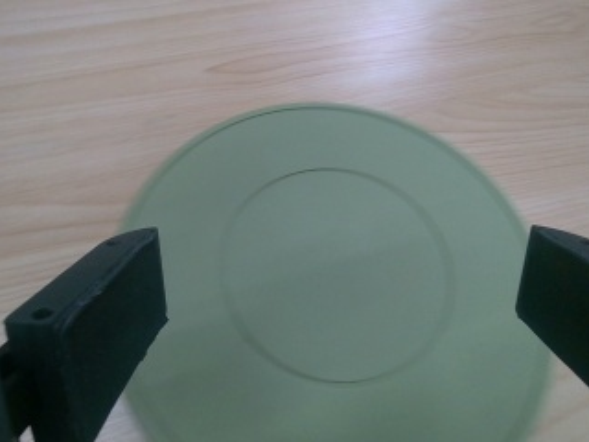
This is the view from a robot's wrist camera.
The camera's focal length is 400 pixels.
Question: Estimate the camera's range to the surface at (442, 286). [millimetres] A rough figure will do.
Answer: 145

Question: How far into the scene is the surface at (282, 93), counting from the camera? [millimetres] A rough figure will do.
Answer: 194

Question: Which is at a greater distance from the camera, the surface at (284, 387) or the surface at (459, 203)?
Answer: surface at (459, 203)

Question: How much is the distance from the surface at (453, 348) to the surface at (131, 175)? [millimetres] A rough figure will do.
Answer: 140

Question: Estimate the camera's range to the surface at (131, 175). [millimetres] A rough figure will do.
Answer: 166

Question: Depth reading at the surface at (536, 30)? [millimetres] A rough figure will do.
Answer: 235

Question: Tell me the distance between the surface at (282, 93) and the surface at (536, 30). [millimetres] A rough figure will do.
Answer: 164

